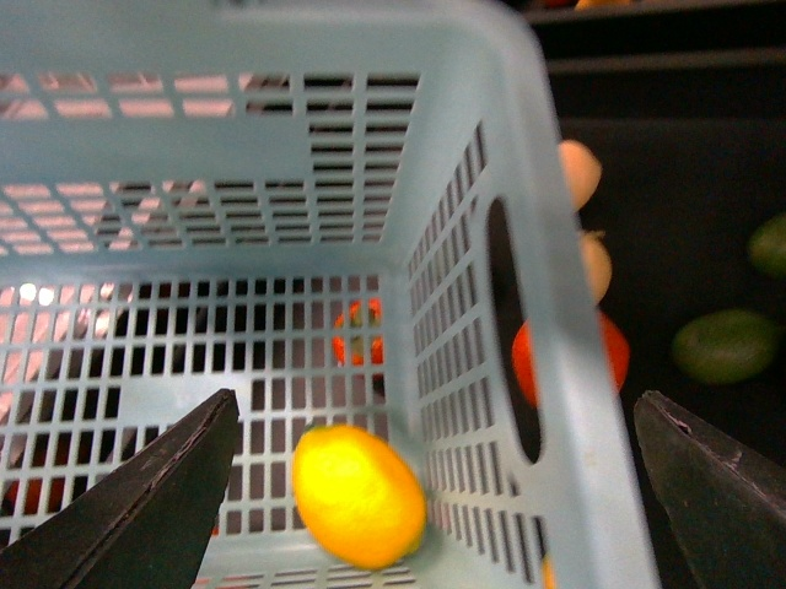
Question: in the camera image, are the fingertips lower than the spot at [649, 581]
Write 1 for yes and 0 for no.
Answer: 0

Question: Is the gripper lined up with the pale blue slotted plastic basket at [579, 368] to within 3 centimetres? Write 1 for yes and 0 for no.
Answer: 0

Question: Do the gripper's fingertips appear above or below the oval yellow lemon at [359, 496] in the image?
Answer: Above

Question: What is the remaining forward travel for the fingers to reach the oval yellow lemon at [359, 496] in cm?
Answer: 10.0 centimetres

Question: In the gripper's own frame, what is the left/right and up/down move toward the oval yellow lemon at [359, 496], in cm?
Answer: Left by 2.7 centimetres, then down by 15.5 centimetres

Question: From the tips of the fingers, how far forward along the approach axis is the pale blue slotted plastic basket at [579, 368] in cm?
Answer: 4.6 centimetres

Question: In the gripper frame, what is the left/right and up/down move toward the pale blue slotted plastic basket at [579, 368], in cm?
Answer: Right by 5.0 centimetres, then down by 2.5 centimetres

